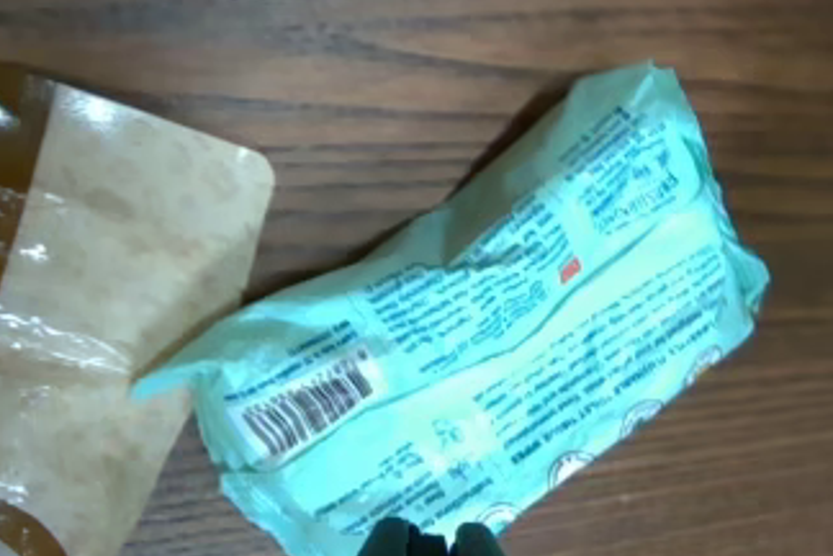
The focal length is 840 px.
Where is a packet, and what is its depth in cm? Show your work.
Pixel: (415, 389)
Endpoints: (239, 505), (718, 186)
Span in the image = √((718 − 239)² + (505 − 186)²) = 576 px
Real span ≈ 11.9 cm
Distance from the camera = focal length × real span ÷ span in the image = 840 × 11.9 ÷ 576 = 17.4 cm
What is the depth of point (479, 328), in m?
0.165
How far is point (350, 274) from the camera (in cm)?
16.5
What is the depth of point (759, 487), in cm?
23.7
